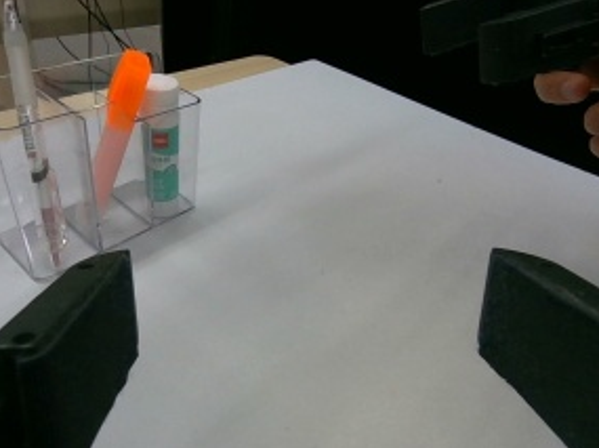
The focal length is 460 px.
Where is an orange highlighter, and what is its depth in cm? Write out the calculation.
Pixel: (127, 93)
Endpoints: (95, 186), (140, 51)
Apparent size = √((140 − 95)² + (186 − 51)²) = 142 px
Real size ≈ 8.2 cm
Depth = focal length × real size / apparent size = 460 × 8.2 / 142 = 26.6 cm
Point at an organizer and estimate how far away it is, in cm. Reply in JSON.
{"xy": [55, 230], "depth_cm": 26.1}
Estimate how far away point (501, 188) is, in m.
0.443
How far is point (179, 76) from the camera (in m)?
0.605
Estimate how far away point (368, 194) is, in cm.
40.2
